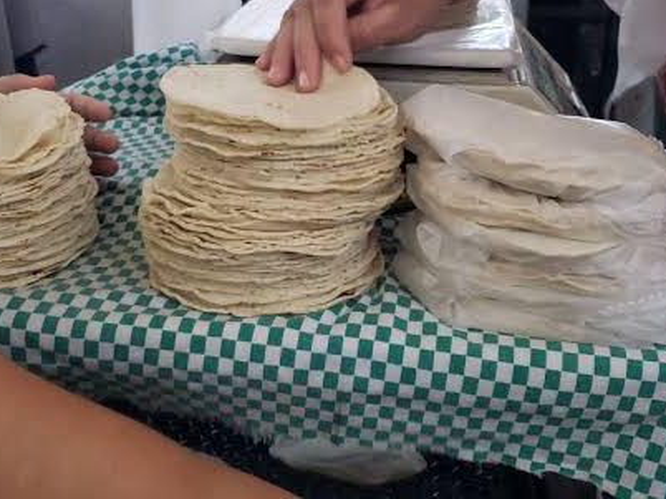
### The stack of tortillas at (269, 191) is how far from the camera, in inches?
Roughly 33.4 inches from the viewpoint.

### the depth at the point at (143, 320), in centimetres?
Around 84.4 centimetres.

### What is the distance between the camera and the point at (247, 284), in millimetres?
851 millimetres from the camera.

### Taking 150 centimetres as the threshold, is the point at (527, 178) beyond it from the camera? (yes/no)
no

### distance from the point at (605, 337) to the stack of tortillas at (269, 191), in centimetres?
That's roughly 21.8 centimetres.

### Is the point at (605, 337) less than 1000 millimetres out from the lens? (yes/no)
yes

